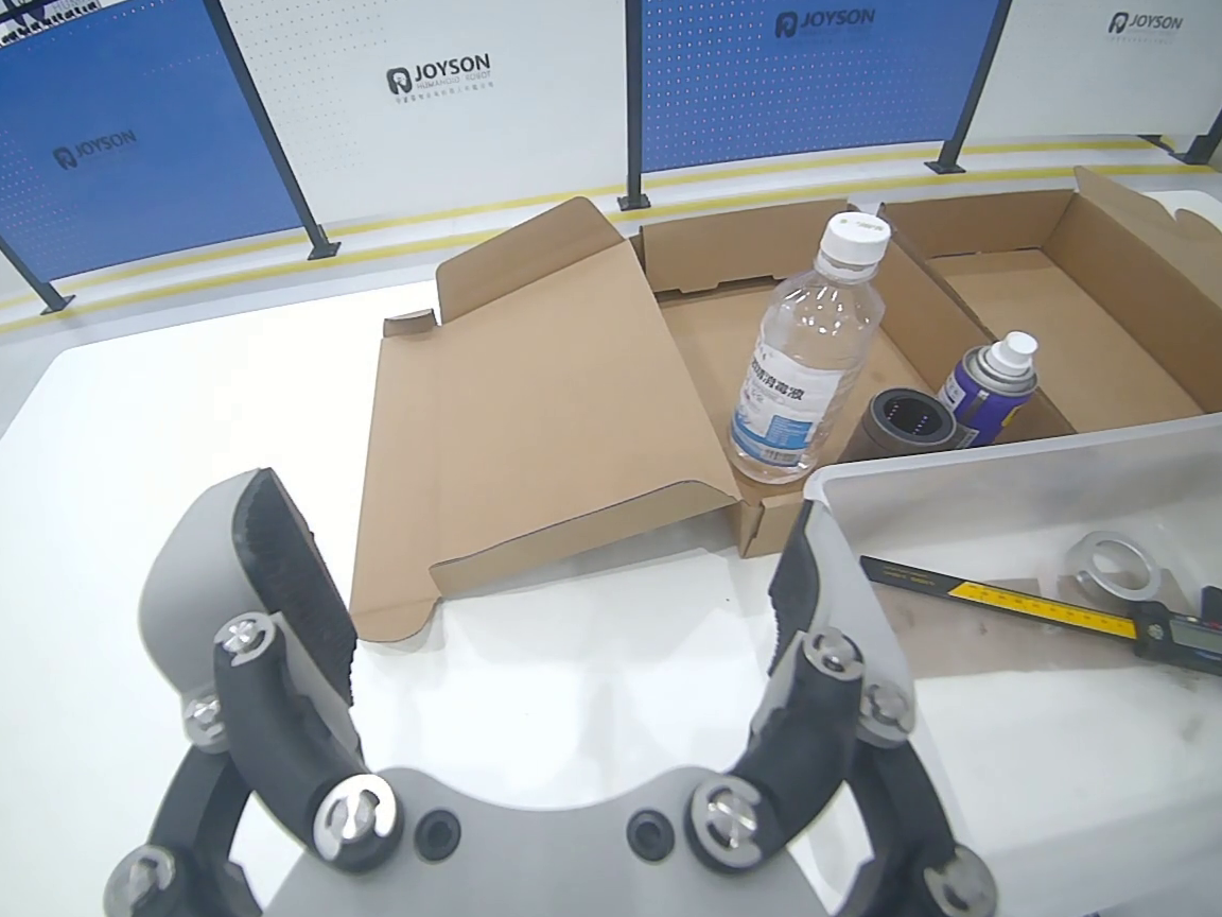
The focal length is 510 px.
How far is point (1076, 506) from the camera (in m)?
0.31
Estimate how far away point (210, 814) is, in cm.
7.5
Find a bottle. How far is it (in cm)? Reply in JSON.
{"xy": [802, 362], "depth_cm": 28.9}
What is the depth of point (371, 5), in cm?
172.1
